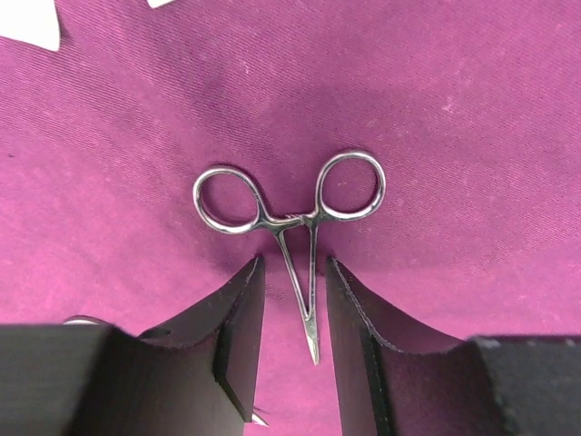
the scissors lateral offset from the gripper axis: 0.01 m to the right.
sideways move to the plum-purple cloth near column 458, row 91: 0.05 m to the right.
